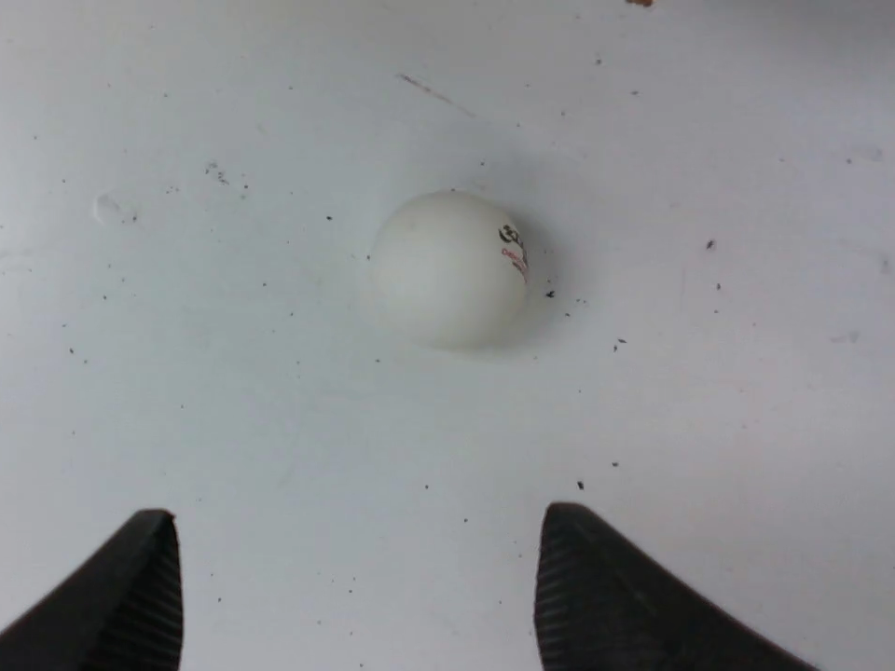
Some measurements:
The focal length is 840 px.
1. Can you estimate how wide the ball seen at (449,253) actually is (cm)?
3.8 cm
